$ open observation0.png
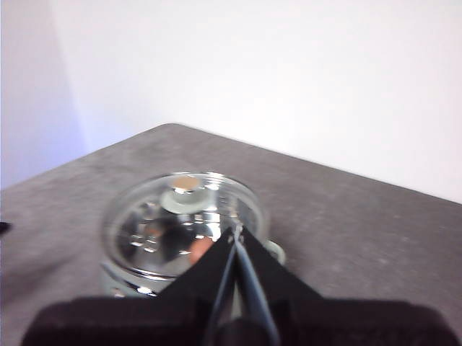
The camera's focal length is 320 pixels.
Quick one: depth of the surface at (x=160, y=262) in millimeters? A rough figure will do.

Approximately 549 mm.

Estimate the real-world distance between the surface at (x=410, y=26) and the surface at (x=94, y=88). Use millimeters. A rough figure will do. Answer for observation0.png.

Approximately 1185 mm.

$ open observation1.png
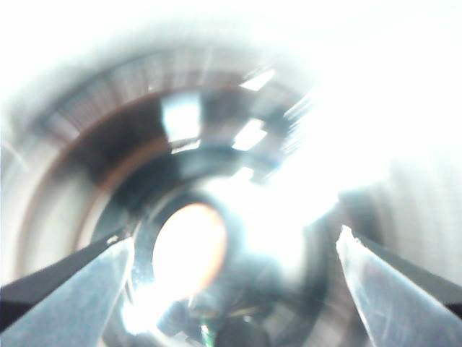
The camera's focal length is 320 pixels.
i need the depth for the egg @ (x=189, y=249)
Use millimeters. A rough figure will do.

Maybe 261 mm.

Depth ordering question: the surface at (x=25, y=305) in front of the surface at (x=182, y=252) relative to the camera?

Yes.

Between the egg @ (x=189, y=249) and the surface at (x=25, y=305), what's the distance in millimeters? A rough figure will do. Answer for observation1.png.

It's about 203 mm.

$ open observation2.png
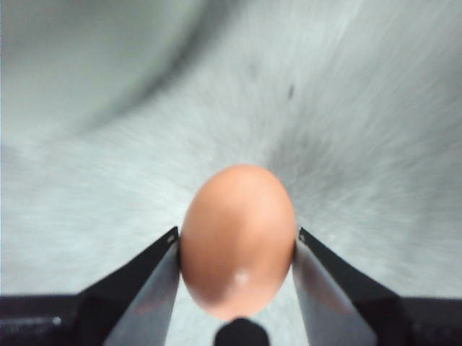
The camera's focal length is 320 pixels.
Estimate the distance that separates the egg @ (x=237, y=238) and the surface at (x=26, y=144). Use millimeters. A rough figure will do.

It comes to 171 mm.

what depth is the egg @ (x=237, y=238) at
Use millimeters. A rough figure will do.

I'd estimate 102 mm.

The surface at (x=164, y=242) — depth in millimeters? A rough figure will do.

That's 111 mm.

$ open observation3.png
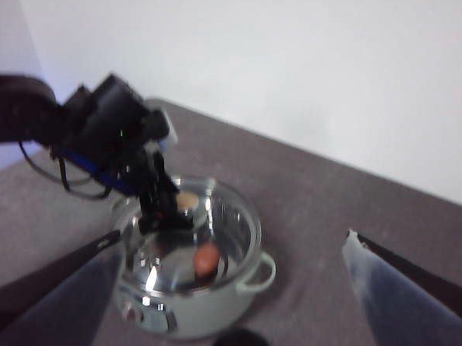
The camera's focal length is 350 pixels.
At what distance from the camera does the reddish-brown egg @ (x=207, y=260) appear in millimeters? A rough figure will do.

The reddish-brown egg @ (x=207, y=260) sits about 576 mm away.

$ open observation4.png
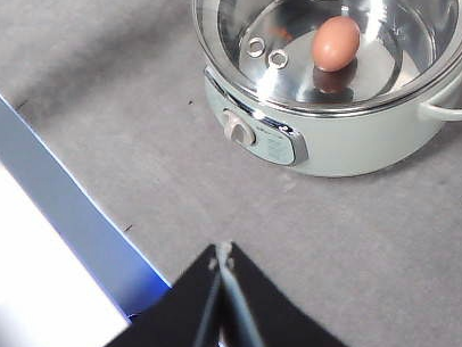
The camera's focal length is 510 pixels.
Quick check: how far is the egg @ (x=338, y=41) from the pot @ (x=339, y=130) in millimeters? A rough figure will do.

Estimated: 115 mm.

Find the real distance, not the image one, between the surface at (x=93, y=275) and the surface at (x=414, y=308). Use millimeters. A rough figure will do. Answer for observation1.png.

About 80 mm, straight-line.

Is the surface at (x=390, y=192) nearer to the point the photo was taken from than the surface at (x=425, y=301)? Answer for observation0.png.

No.

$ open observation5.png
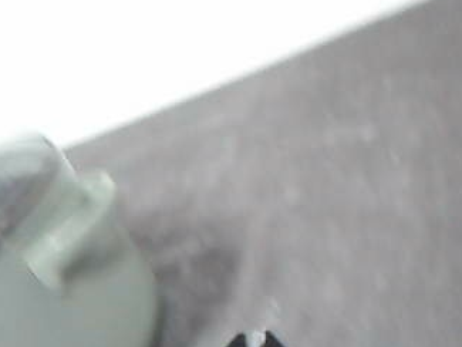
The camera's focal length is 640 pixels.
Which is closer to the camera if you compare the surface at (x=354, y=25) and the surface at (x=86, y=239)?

The surface at (x=86, y=239) is closest.

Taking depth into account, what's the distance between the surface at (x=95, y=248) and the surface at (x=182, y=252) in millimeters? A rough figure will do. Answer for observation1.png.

171 mm

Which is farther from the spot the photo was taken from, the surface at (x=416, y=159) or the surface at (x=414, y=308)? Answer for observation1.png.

The surface at (x=416, y=159), I'd say.

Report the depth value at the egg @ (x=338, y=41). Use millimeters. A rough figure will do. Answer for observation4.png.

480 mm.

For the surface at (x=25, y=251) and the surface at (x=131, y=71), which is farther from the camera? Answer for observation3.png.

I'd go with the surface at (x=131, y=71).

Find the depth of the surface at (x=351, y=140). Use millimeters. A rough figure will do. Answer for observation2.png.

That's 183 mm.

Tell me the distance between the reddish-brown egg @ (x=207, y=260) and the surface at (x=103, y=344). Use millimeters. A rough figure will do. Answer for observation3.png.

Close to 199 mm.

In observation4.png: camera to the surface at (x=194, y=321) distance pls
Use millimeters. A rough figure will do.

Roughly 90 mm from the viewpoint.

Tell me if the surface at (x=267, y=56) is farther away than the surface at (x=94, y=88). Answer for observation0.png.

No.

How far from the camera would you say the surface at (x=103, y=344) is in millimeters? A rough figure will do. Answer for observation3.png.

544 mm, roughly.

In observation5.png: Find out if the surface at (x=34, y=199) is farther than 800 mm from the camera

No.

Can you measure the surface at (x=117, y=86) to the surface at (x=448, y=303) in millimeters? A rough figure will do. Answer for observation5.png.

They're about 643 mm apart.

